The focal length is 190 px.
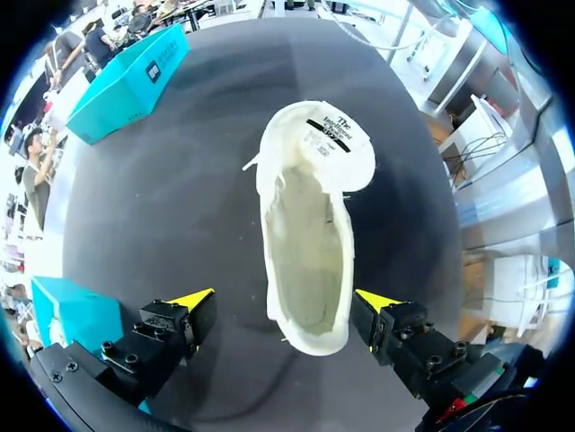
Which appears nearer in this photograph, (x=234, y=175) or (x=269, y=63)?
(x=234, y=175)

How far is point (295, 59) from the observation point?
352 mm

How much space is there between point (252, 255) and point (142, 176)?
0.259 m

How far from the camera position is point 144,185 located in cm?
27.0

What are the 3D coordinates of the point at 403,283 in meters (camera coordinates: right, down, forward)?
(0.176, 0.095, 0.234)

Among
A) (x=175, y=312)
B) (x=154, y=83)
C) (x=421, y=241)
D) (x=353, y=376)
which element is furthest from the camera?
(x=154, y=83)

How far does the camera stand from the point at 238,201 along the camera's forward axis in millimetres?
263

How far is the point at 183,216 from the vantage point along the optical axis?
10.14 inches

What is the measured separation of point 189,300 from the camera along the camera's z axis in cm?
8.1

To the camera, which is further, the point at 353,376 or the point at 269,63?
the point at 269,63

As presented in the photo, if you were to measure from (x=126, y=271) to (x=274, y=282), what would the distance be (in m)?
0.285

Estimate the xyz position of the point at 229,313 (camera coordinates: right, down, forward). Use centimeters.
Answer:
(-7.6, 12.5, 22.6)

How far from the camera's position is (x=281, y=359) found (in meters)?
0.211

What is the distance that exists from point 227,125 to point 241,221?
0.179 meters

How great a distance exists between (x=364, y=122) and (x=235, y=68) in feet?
1.084

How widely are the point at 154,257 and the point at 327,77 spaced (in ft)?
1.610

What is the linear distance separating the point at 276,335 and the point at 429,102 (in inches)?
89.16

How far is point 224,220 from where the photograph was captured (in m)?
0.256

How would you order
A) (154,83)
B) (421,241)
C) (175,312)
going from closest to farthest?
1. (175,312)
2. (421,241)
3. (154,83)

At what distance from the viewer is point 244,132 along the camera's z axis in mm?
291

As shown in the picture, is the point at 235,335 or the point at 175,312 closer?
the point at 175,312

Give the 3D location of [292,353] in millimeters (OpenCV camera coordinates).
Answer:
(9, 180, 214)

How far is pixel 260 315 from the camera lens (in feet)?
0.744
